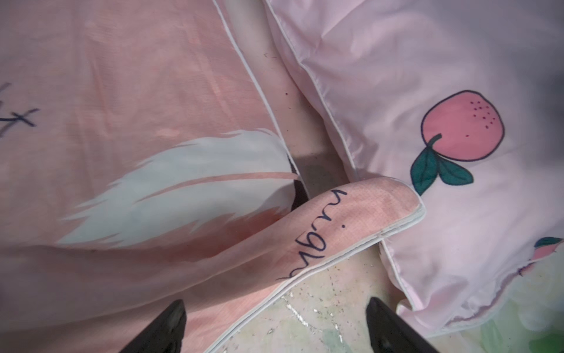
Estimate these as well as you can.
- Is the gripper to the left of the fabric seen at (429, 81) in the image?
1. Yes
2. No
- 1.
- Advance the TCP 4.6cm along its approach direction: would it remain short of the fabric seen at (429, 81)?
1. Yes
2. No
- 1.
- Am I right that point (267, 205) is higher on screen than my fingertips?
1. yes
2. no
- 1.
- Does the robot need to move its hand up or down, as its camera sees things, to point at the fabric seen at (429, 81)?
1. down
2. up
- 2.
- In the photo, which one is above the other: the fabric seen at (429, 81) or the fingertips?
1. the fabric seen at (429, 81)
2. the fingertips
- 1.
